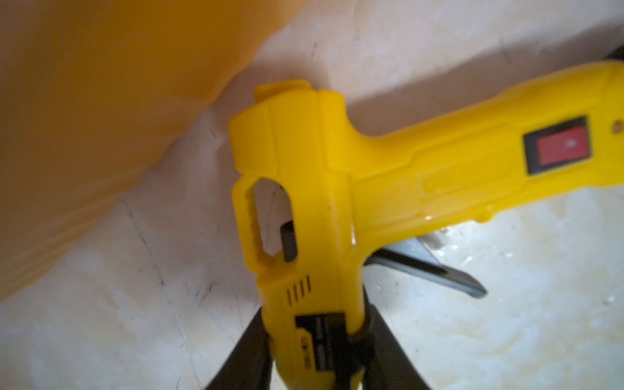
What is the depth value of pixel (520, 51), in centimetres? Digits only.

6.8

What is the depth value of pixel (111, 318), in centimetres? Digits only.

11.4

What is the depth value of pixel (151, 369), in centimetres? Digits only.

12.1

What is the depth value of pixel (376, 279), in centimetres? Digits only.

9.6

